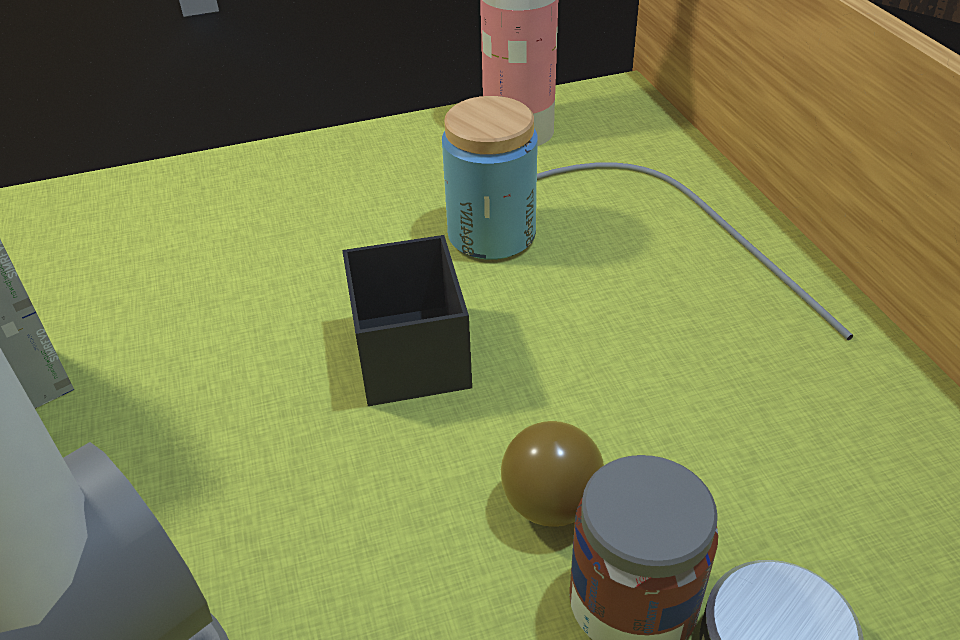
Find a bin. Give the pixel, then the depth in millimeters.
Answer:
[402, 297], 724 millimeters

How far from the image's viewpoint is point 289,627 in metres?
0.53

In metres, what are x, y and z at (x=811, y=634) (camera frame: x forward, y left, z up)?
(0.482, -0.182, -0.172)

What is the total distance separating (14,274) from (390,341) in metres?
0.26

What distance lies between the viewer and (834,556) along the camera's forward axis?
55.8 centimetres

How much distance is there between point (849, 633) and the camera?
1.582 feet

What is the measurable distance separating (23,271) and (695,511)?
0.64 meters

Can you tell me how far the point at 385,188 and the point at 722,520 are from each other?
0.47m

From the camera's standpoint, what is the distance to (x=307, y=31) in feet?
9.18

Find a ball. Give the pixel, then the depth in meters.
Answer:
(549, 471), 0.538 meters

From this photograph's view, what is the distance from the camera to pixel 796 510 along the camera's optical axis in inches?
22.99

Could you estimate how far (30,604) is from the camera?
351 mm

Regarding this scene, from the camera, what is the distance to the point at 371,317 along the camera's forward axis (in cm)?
73.1

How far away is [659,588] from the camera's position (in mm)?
456

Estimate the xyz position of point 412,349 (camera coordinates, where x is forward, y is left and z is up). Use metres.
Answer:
(0.634, 0.049, -0.021)

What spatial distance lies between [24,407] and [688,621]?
0.36 m

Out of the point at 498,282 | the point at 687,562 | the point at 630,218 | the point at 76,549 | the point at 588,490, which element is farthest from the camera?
the point at 630,218

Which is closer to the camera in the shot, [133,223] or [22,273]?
[22,273]

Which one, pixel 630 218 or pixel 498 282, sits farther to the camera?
pixel 630 218
